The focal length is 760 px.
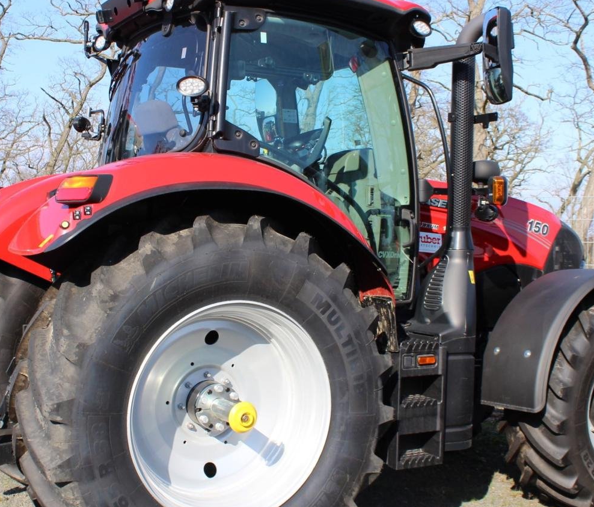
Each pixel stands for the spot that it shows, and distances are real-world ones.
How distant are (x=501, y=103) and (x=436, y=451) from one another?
1.68 metres

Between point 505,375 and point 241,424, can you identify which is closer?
point 241,424

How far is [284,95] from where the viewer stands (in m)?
3.57

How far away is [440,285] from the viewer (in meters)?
3.85

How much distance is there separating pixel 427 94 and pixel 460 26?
16.9 metres

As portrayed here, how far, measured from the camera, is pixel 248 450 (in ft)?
10.5

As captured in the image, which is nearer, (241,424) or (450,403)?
(241,424)

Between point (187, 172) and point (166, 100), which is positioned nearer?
point (187, 172)

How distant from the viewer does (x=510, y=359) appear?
12.2 feet

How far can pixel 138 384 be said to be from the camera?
2822mm

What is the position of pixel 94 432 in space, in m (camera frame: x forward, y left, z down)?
(2.64, 0.71, 0.63)

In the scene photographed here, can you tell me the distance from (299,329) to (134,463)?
849 millimetres

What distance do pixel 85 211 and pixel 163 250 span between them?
0.32 m

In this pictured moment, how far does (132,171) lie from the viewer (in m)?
2.85

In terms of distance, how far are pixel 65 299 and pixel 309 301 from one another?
37.7 inches

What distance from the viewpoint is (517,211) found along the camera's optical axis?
496 cm

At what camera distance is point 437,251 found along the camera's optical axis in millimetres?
3986

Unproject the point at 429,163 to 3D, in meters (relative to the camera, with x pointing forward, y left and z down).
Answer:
(17.91, -3.11, -2.10)

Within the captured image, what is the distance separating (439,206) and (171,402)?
2.19 meters

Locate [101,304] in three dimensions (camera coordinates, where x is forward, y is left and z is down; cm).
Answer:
(272, 70, 18)

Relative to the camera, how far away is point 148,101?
3774 mm
